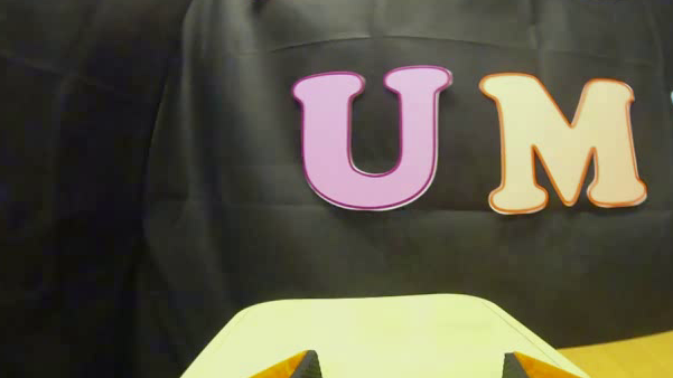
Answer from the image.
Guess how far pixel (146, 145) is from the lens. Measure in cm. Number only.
71.6
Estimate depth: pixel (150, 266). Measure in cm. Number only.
75.6
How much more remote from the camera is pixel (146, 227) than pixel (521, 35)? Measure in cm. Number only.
16.8
